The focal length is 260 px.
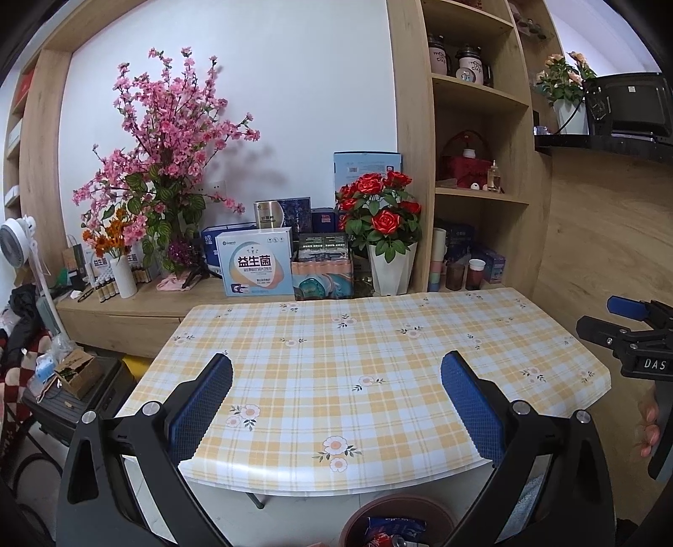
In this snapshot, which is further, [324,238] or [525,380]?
[324,238]

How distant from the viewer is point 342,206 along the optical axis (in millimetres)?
781

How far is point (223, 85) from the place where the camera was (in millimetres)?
857

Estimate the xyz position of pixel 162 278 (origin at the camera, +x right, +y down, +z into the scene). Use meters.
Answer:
(-0.884, -0.005, 1.120)

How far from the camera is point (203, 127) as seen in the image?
2.421 feet

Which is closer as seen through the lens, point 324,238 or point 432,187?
point 432,187

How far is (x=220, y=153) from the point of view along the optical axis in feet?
3.262

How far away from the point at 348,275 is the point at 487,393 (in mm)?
762

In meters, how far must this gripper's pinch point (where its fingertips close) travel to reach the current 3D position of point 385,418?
0.369

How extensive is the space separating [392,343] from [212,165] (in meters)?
1.059

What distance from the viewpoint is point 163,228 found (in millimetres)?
937

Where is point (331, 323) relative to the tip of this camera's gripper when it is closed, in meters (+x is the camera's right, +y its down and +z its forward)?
(-0.009, 0.087, 0.588)

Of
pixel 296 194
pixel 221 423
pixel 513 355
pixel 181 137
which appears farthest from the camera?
pixel 296 194

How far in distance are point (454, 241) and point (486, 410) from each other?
1.142m

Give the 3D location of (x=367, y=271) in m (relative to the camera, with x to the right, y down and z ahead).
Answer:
(0.141, -0.036, 1.099)

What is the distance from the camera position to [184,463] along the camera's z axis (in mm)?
307

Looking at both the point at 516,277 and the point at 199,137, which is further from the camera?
the point at 516,277

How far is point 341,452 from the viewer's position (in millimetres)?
351

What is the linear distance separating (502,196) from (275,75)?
1050 millimetres

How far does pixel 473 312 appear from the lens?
2.389 ft

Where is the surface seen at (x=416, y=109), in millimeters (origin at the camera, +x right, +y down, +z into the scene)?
(277, -579, 713)

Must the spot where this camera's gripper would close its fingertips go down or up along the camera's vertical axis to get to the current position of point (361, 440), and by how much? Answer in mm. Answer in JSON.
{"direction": "down", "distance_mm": 235}

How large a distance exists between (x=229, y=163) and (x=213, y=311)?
2.211 ft

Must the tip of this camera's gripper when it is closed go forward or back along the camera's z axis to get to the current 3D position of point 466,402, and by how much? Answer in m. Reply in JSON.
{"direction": "back", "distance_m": 0.046}

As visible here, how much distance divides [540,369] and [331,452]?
1.718ft

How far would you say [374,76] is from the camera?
2.867ft

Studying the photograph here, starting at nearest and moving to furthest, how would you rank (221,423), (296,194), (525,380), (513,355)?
(221,423), (525,380), (513,355), (296,194)
